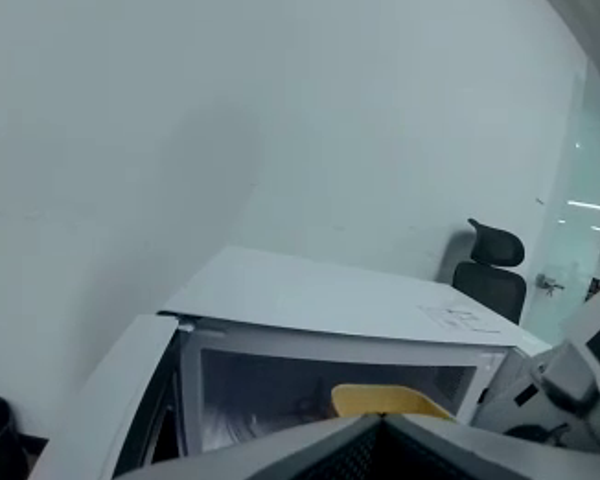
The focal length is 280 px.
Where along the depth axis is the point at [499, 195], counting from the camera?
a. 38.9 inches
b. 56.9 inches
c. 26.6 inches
a
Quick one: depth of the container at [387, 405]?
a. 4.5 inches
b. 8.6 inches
b
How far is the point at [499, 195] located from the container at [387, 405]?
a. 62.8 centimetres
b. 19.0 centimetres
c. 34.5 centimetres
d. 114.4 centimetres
d
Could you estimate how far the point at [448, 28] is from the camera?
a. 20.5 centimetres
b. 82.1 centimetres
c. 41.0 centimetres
b
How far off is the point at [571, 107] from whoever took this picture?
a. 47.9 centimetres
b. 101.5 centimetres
b
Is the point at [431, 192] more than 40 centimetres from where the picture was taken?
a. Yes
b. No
a
